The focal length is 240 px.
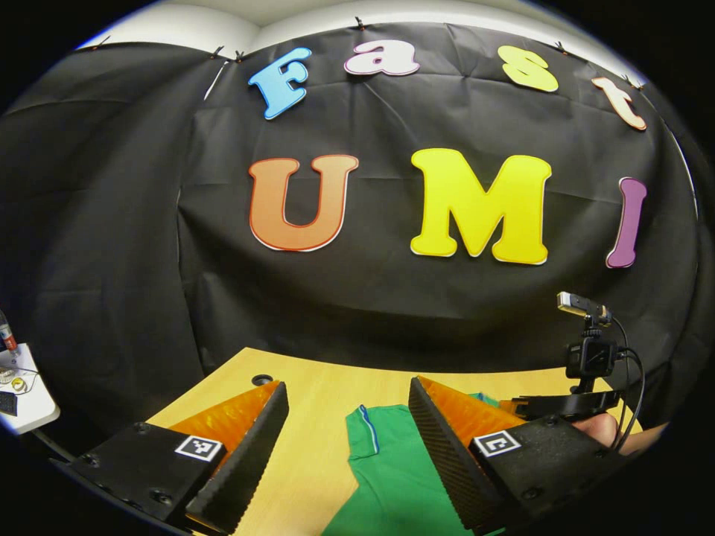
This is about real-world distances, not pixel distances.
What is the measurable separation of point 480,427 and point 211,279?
800 millimetres

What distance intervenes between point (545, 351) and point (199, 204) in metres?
1.160

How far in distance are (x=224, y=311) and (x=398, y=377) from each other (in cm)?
58.7

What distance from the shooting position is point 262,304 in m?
0.671

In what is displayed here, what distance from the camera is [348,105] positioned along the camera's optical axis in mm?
511

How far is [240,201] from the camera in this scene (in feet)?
1.995

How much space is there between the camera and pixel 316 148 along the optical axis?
55.4cm

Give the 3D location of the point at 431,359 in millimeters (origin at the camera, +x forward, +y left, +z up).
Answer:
(594, -205, -289)

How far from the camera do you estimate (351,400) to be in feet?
1.512

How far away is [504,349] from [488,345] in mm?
54

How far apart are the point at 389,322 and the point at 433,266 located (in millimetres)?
197

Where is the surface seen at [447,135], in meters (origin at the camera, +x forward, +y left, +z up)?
(0.456, -0.212, 0.358)

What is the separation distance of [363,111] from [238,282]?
2.171ft

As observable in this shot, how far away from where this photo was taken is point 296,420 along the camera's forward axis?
14.74 inches

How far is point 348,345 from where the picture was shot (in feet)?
2.094

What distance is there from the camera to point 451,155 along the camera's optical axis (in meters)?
0.467

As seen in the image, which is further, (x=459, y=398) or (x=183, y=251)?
(x=183, y=251)

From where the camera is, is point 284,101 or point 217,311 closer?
point 284,101

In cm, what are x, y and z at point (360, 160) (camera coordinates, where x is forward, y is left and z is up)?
(53.7, -0.5, 30.3)

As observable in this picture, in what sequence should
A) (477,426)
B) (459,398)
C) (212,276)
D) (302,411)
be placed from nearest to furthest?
(477,426)
(459,398)
(302,411)
(212,276)

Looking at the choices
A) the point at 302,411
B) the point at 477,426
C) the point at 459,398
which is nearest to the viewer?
the point at 477,426

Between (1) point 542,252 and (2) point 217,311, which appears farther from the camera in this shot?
(2) point 217,311

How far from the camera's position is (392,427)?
36.4 centimetres
